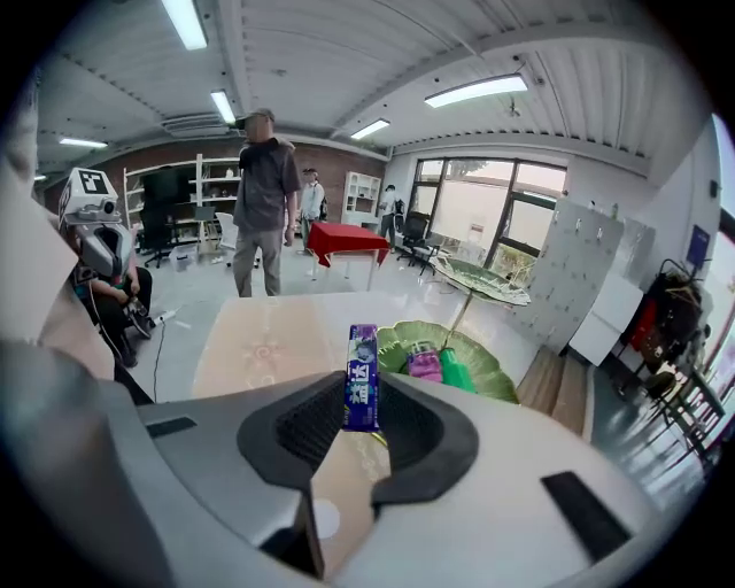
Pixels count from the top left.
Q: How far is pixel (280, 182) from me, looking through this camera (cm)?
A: 99.3 cm.
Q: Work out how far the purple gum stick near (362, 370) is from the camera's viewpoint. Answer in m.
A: Looks like 0.111 m.
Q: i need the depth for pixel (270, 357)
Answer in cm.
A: The camera is 35.6 cm from pixel (270, 357).
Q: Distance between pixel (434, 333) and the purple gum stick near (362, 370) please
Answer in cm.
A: 16.9 cm or so.
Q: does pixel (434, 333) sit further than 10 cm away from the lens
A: yes
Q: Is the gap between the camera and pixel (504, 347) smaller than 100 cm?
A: no
